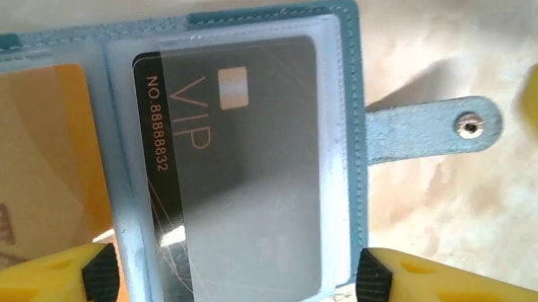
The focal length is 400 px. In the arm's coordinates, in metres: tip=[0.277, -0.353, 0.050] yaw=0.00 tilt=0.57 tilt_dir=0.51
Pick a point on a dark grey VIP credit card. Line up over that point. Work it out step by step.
Dark grey VIP credit card: pixel (242, 187)
Where the gripper would land: (199, 227)
Error right in the image ≈ 0.014 m
Error up in the image ≈ 0.010 m
Image right, in the arm's axes = (cos(yaw), sin(yaw)) = (cos(0.00), sin(0.00)) = (1.000, 0.000)
Image up, in the arm's axes = (-sin(yaw), cos(yaw)) = (0.000, 1.000)
Move = error right · image right + error up · image up = 0.014 · (1.000, 0.000) + 0.010 · (0.000, 1.000) = (0.014, 0.010) m
New position = tip + move = (0.277, -0.353) + (0.014, 0.010) = (0.291, -0.343) m
Length of the move = √(0.014² + 0.010²) = 0.017 m
Lined up before the move (within 0.02 m)? 0.017 < 0.02, so yes
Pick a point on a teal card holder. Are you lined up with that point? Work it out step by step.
Teal card holder: pixel (351, 76)
Where the gripper would land: (199, 227)
Error right in the image ≈ 0.055 m
Error up in the image ≈ 0.041 m
Image right, in the arm's axes = (cos(yaw), sin(yaw)) = (cos(0.00), sin(0.00)) = (1.000, 0.000)
Image up, in the arm's axes = (-sin(yaw), cos(yaw)) = (0.000, 1.000)
Move = error right · image right + error up · image up = 0.055 · (1.000, 0.000) + 0.041 · (0.000, 1.000) = (0.055, 0.041) m
New position = tip + move = (0.277, -0.353) + (0.055, 0.041) = (0.332, -0.312) m
Length of the move = √(0.055² + 0.041²) = 0.069 m
Lined up (within 0.02 m)? 0.069 ≥ 0.02, so no
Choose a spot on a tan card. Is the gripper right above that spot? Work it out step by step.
Tan card: pixel (8, 177)
Where the gripper would land: (199, 227)
Error right in the image ≈ -0.045 m
Error up in the image ≈ 0.022 m
Image right, in the arm's axes = (cos(yaw), sin(yaw)) = (cos(0.00), sin(0.00)) = (1.000, 0.000)
Image up, in the arm's axes = (-sin(yaw), cos(yaw)) = (0.000, 1.000)
Move = error right · image right + error up · image up = -0.045 · (1.000, 0.000) + 0.022 · (0.000, 1.000) = (-0.045, 0.022) m
New position = tip + move = (0.277, -0.353) + (-0.045, 0.022) = (0.232, -0.331) m
Length of the move = √((-0.045)² + 0.022²) = 0.050 m
Lined up (within 0.02 m)? 0.050 ≥ 0.02, so no
